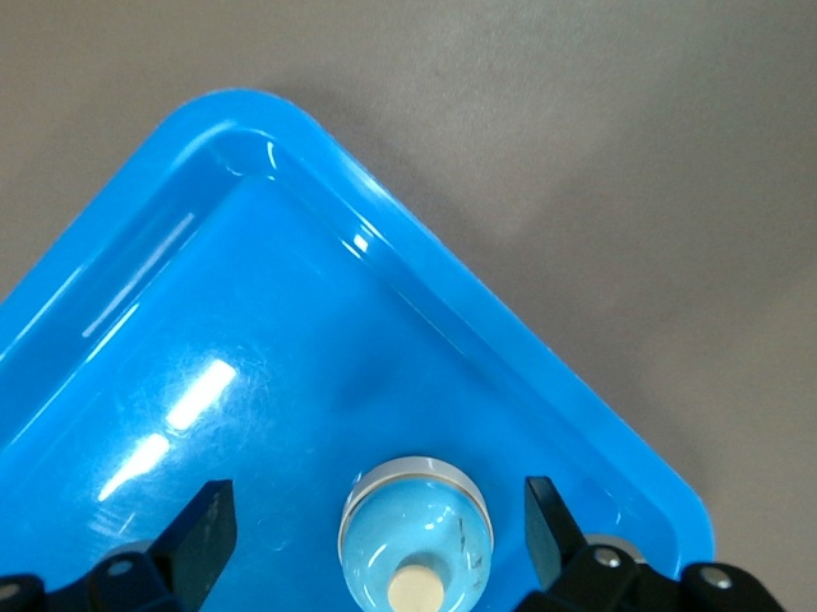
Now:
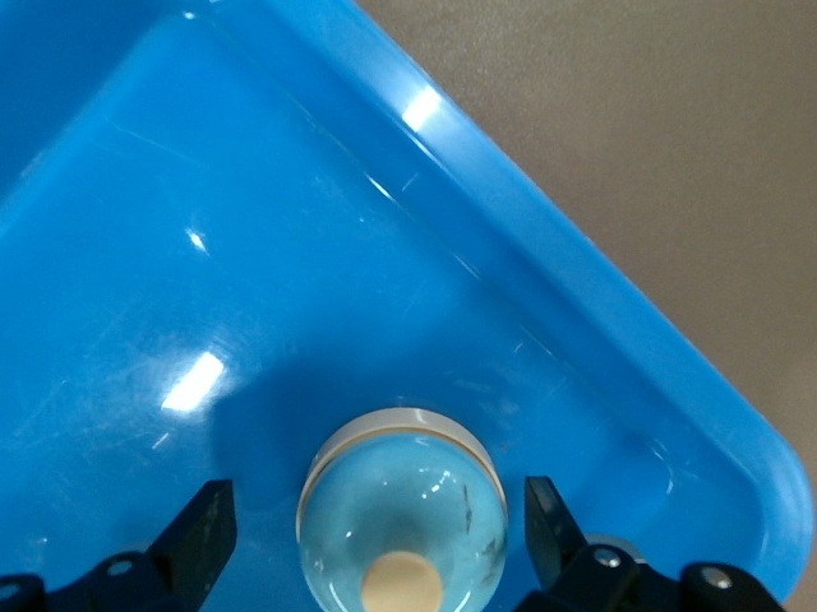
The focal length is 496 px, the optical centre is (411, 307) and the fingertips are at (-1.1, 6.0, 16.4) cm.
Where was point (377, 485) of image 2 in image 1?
[398, 516]
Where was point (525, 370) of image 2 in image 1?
[508, 430]
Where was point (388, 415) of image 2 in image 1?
[407, 462]
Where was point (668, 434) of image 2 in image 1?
[609, 482]
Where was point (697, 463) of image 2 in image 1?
[633, 502]
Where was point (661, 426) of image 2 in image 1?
[604, 476]
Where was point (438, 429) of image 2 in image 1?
[443, 474]
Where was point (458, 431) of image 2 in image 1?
[458, 476]
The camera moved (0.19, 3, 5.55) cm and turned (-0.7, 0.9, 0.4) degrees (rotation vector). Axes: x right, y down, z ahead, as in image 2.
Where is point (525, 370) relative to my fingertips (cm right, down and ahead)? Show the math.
Same point in image 1: (508, 430)
Lens distortion: small
Corrected for the turn = (508, 430) rotated by (0.7, -0.9, -0.4) degrees = (500, 423)
Shift in y = 423 - 370 = 53 px
Pixels from centre = 423 - 307 = 116 px
Depth = (focal length · move down - pixels from centre · move ahead) / shift = (496 · 3 - 116 · 5.55) / 53 = (1488 - 643.8) / 53 = 844.2 / 53 = 15.9 cm
Right of the camera = (x - centre x) · depth / focal length = (525 - 411) · 15.9 / 496 = 3.7 cm
Down from the camera = (y - centre y) · depth / focal length = (370 - 307) · 15.9 / 496 = 2.0 cm
From the fingertips = (right, down, depth) - fingertips = (3.7, 2.0, 15.9) - (-1.1, 6.0, 16.4) = (4.8, -4.0, -0.5) cm
Between the fingers? no
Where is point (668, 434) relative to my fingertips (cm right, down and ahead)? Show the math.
Same point in image 1: (609, 482)
Lens distortion: small
Corrected for the turn = (609, 482) rotated by (0.7, -0.9, -0.4) degrees = (600, 473)
Shift in x = 600 - 668 = -68 px
Pixels from centre = 600 - 411 = 189 px
Depth = (focal length · move right - pixels from centre · move ahead) / shift = (496 · 0.19 - 189 · 5.55) / (-68) = (94.24 - 1048.95) / (-68) = -954.71 / (-68) = 14.0 cm
Right of the camera = (x - centre x) · depth / focal length = (668 - 411) · 14.0 / 496 = 7.3 cm
Down from the camera = (y - centre y) · depth / focal length = (434 - 307) · 14.0 / 496 = 3.6 cm
From the fingertips = (right, down, depth) - fingertips = (7.3, 3.6, 14.0) - (-1.1, 6.0, 16.4) = (8.4, -2.4, -2.4) cm
Between the fingers? no
